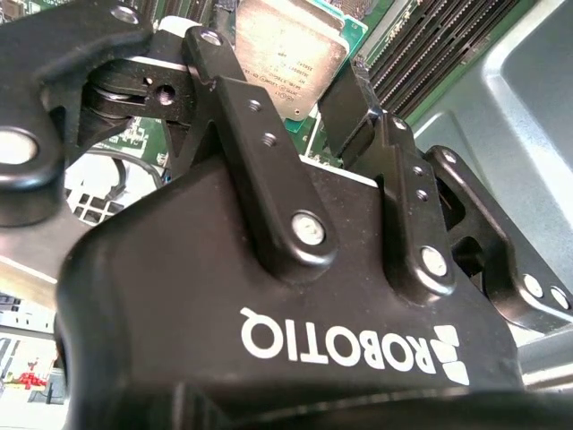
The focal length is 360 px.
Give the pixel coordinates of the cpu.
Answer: column 291, row 46
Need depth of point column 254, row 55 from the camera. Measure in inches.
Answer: 5.6 in.
